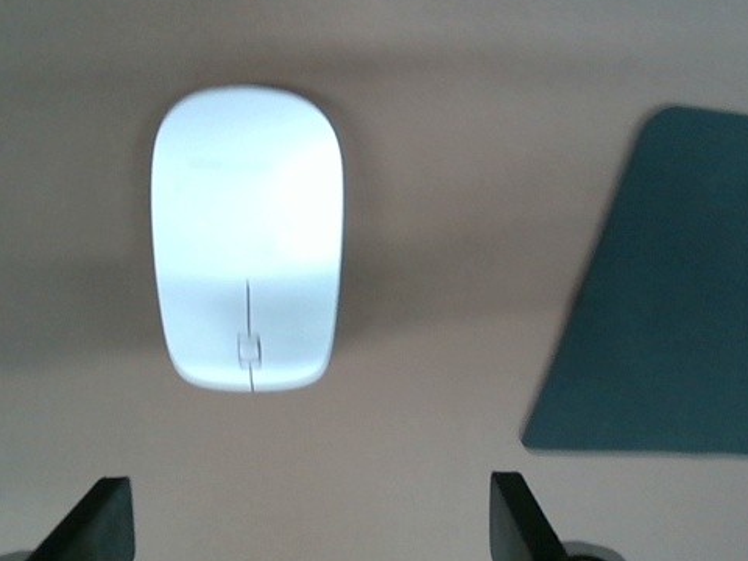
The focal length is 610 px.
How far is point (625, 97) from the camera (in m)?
0.202
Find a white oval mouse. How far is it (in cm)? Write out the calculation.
Location: (248, 172)
Opposite edges: (153, 238), (342, 238)
Size in the image = 342 - 153 = 189 px
True size ≈ 6.0 cm
Depth = focal length * true size / size in the image = 610 * 6.0 / 189 = 19.4 cm
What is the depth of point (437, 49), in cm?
18.8
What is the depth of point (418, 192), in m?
0.212
